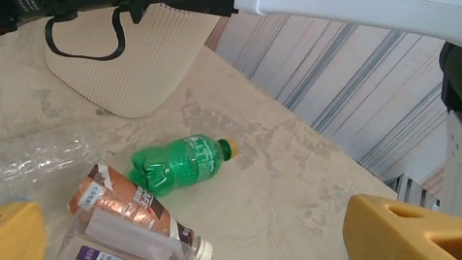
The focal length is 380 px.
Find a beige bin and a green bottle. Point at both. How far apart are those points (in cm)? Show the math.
Beige bin: pixel (130, 85), depth ≈ 51.2 cm
Green bottle: pixel (188, 161), depth ≈ 46.7 cm
Difference across the image ≈ 12.1 cm
Depth difference = 51.2 − 46.7 = 4.5 cm
Distance = √(difference across the image² + depth difference²) = √(12.1² + 4.5²) = 12.9 cm
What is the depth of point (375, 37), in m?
0.68
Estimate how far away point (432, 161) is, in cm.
69.1
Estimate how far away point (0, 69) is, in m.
0.54
